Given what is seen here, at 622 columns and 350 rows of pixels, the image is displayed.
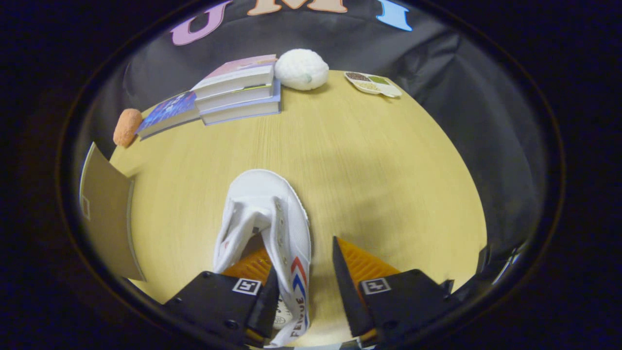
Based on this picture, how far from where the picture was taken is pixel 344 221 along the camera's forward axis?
18.6 cm

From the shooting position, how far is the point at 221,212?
0.18 metres

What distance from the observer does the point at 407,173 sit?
9.08 inches

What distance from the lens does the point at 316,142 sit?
0.25 metres

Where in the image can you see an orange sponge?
(127, 127)

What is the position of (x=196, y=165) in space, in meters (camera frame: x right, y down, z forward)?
(-0.197, -0.031, 0.210)

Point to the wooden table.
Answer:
(379,184)

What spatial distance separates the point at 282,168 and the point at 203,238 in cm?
15.7

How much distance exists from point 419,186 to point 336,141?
162mm

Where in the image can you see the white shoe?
(269, 228)

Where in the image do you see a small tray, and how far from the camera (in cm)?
(373, 83), 37.5 cm

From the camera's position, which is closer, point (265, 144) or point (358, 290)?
point (358, 290)

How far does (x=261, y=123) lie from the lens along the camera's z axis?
26.7 centimetres

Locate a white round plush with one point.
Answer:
[301,69]

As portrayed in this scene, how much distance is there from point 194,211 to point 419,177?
0.35 meters

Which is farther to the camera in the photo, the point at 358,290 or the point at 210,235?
the point at 210,235

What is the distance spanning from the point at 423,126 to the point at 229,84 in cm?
44.5

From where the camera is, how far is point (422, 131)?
29.9cm

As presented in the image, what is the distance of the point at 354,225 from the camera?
18.4cm

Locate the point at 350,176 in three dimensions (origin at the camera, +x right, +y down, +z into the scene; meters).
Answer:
(0.049, -0.008, 0.220)

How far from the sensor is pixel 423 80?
0.46 metres
